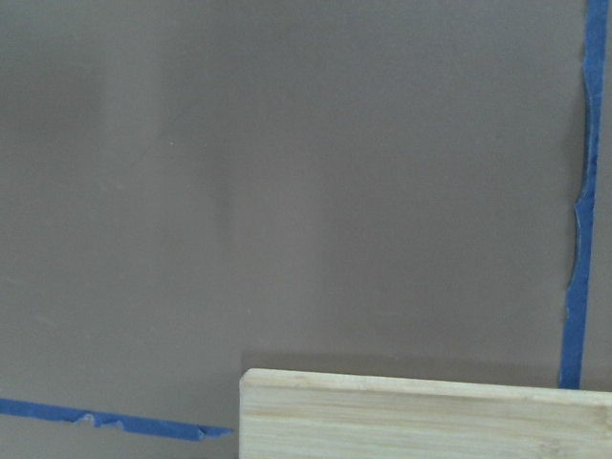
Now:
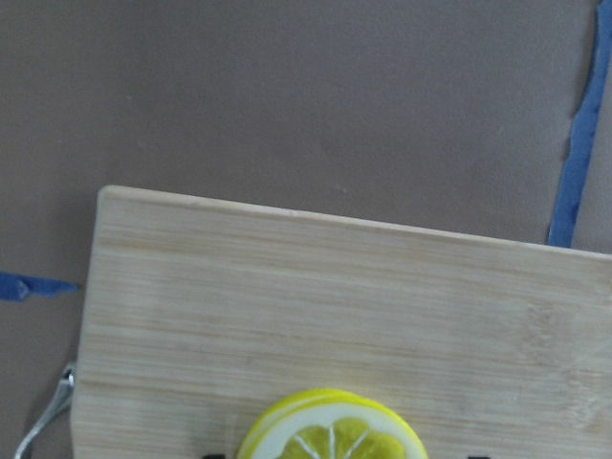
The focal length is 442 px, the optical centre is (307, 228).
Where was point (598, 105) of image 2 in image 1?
[586, 278]
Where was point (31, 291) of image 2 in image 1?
[205, 434]
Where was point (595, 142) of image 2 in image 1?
[588, 306]
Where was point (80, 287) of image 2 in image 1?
[234, 431]
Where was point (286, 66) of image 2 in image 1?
[345, 279]
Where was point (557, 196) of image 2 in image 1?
[562, 349]
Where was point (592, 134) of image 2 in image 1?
[585, 300]
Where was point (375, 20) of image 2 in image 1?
[402, 240]
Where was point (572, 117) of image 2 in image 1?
[565, 289]
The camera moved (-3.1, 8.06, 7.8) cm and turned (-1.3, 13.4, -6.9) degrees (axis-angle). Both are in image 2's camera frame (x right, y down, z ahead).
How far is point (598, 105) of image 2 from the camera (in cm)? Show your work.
In image 1: (586, 278)
Lens distortion: small
With the camera's turn undone = (586, 278) rotated by (1.3, -13.4, 6.9) degrees = (451, 287)
Shift in y = 287 - 105 = 182 px
Pixels from centre = 287 - 228 = 59 px
Depth = (focal length · move down - pixels from centre · move ahead) / shift = (442 · 8.06 - 59 · 7.8) / 182 = (3562.52 - 460.2) / 182 = 3102.32 / 182 = 17.0 cm
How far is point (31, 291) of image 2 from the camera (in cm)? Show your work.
In image 1: (205, 434)
Lens distortion: small
With the camera's turn undone = (205, 434) rotated by (1.3, -13.4, 6.9) degrees = (63, 419)
Shift in y = 419 - 291 = 128 px
Pixels from centre = 419 - 228 = 191 px
Depth = (focal length · move down - pixels from centre · move ahead) / shift = (442 · 8.06 - 191 · 7.8) / 128 = (3562.52 - 1489.8) / 128 = 2072.72 / 128 = 16.2 cm
